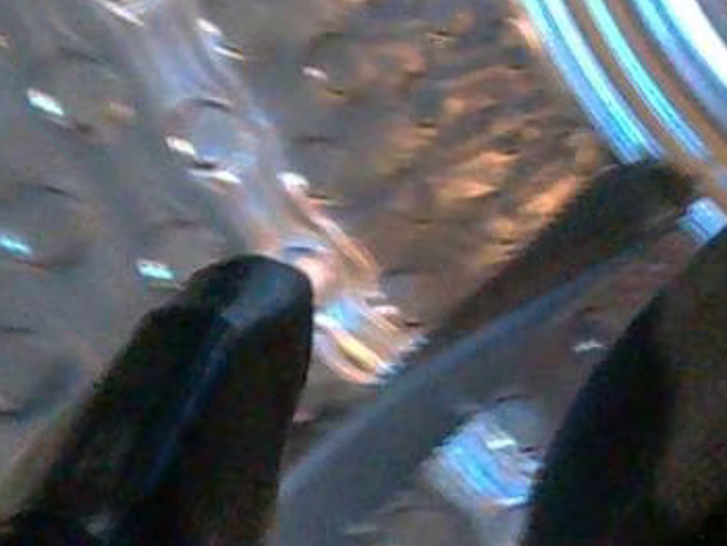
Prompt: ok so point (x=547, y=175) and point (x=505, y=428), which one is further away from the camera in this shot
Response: Point (x=547, y=175)

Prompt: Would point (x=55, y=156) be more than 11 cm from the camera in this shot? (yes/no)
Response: Yes

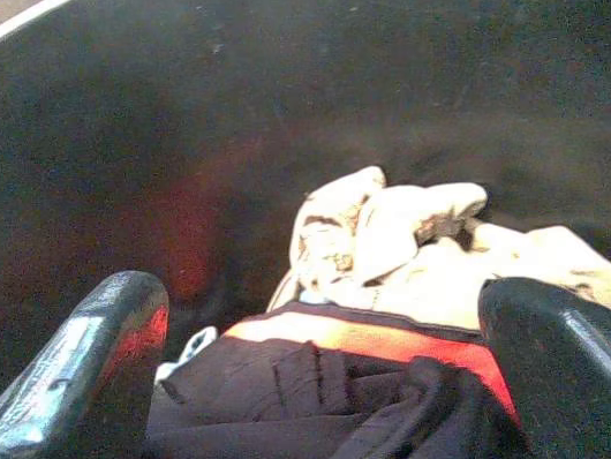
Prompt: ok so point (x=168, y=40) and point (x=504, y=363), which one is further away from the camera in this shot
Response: Point (x=168, y=40)

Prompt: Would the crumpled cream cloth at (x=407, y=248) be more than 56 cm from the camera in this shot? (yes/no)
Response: No

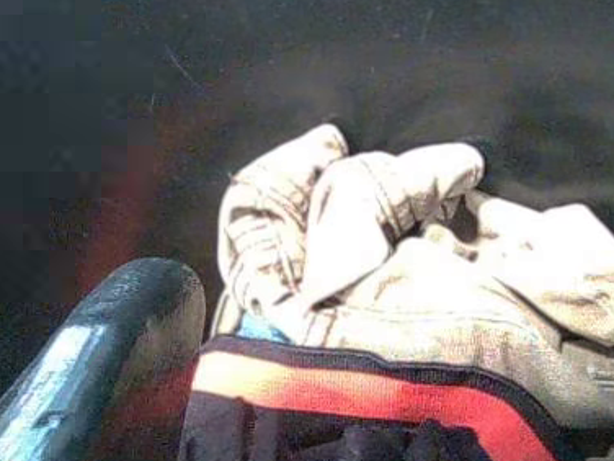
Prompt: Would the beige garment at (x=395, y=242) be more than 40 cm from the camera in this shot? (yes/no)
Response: No

